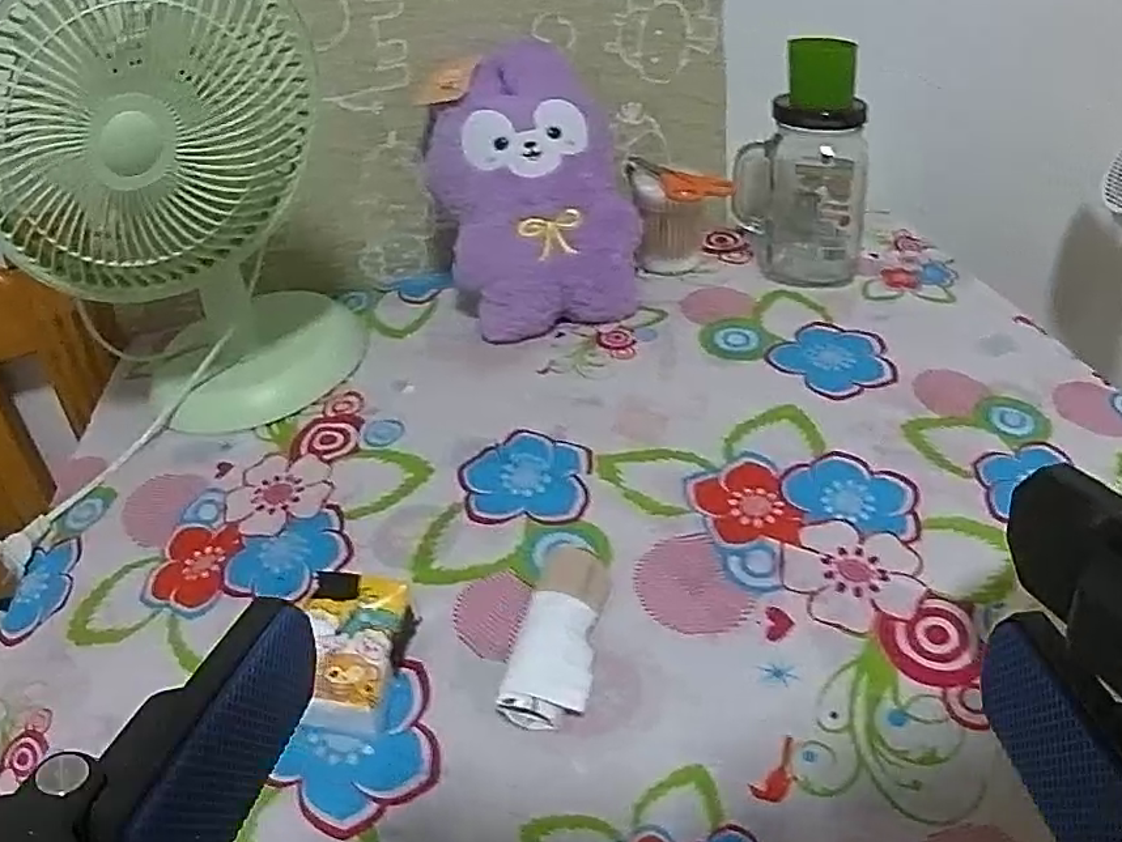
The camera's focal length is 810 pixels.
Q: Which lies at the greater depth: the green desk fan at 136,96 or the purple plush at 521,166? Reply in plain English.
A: In this photo, of the green desk fan at 136,96 and the purple plush at 521,166, the more distant one is the purple plush.
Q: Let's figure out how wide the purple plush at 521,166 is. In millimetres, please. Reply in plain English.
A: The purple plush at 521,166 is roughly 128 millimeters across.
